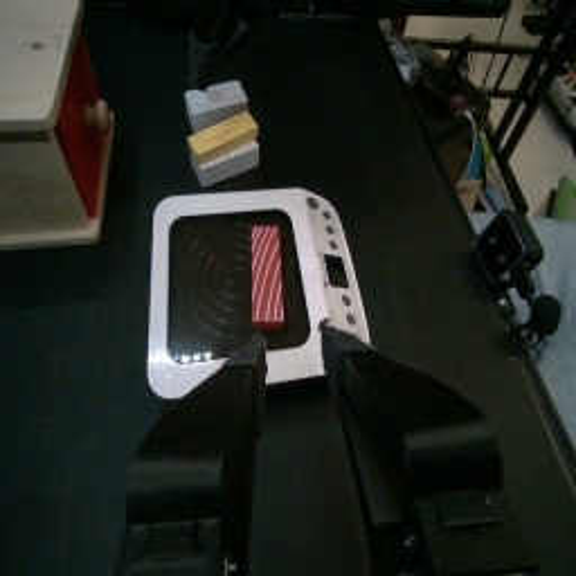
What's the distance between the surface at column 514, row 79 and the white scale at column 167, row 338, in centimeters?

Just about 193.7 cm.

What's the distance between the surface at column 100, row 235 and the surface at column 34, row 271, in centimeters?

Just about 5.9 cm.

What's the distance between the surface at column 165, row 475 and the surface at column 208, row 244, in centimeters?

Just about 24.8 cm.

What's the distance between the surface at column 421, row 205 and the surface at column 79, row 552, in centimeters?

Just about 39.2 cm.

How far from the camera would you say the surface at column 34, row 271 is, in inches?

I'd say 12.3 in.

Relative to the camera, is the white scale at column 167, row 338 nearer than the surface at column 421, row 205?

Yep

